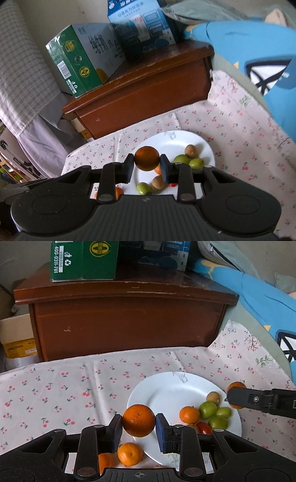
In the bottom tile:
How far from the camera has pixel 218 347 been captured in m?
0.461

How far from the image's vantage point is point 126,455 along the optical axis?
21.1cm

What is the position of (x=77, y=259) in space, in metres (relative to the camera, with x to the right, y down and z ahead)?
(-0.112, -0.167, 0.250)

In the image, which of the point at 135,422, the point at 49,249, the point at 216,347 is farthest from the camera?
the point at 49,249

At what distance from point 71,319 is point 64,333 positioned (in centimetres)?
3.4

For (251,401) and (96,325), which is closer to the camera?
(251,401)

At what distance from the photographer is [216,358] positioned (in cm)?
45.4

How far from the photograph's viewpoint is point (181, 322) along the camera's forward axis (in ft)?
1.364

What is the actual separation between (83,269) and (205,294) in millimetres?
252

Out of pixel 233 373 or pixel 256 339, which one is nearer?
pixel 256 339

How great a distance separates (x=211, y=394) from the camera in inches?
12.29

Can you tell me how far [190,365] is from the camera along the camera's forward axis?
0.414 meters

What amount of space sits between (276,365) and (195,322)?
21.7 centimetres

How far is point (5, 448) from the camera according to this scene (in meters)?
0.187

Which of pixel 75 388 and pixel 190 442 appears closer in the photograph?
pixel 190 442

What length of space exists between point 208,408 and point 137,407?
180 millimetres

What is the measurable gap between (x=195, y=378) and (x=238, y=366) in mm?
137

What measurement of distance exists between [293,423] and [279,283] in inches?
33.04

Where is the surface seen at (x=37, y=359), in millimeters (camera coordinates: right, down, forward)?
(-324, -12, 472)

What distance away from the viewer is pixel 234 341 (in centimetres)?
42.1

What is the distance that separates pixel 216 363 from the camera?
43.9 centimetres

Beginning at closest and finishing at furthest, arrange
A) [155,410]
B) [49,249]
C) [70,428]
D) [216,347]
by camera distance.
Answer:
[70,428] < [155,410] < [216,347] < [49,249]

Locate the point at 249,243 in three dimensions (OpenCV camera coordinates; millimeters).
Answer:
(521, -612, 686)
